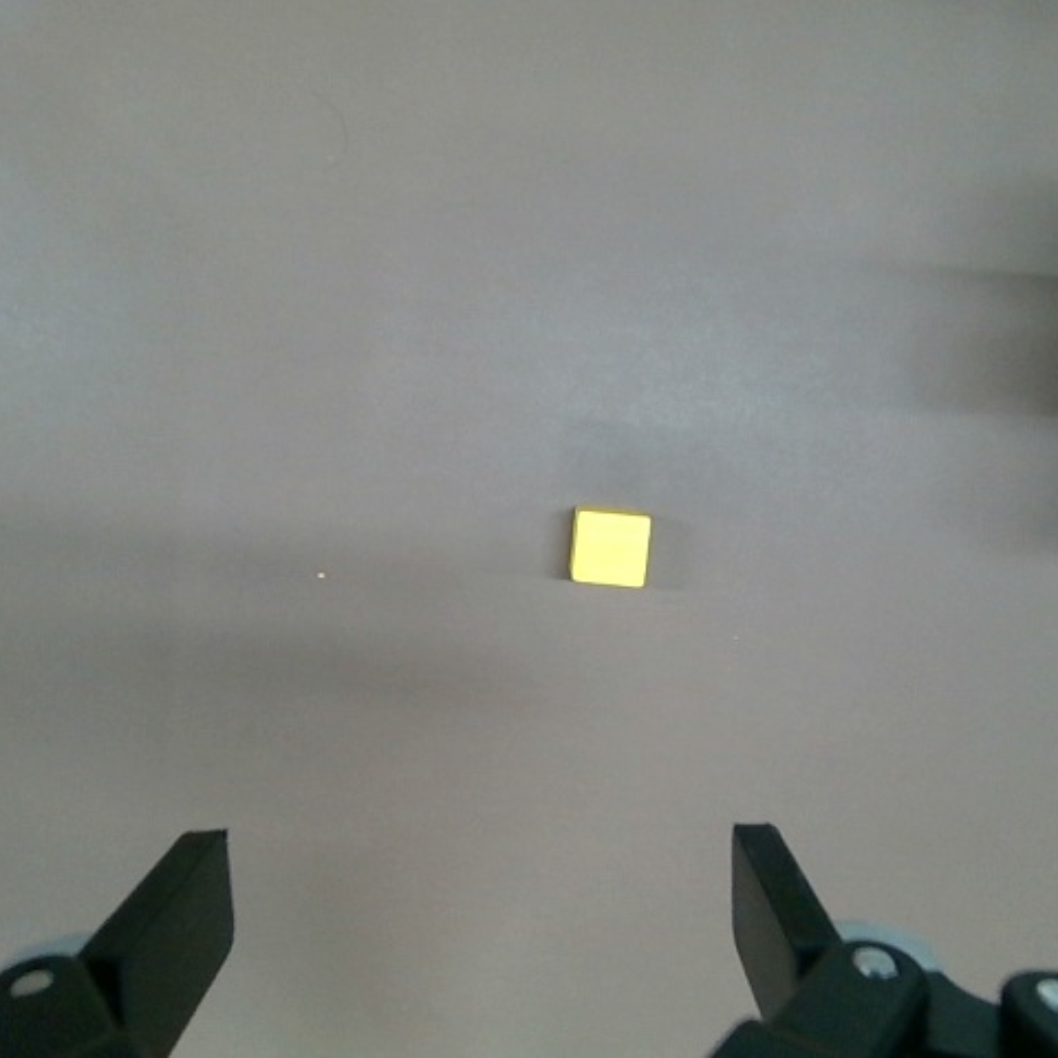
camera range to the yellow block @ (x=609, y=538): 58 centimeters
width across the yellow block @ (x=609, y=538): 5 centimeters
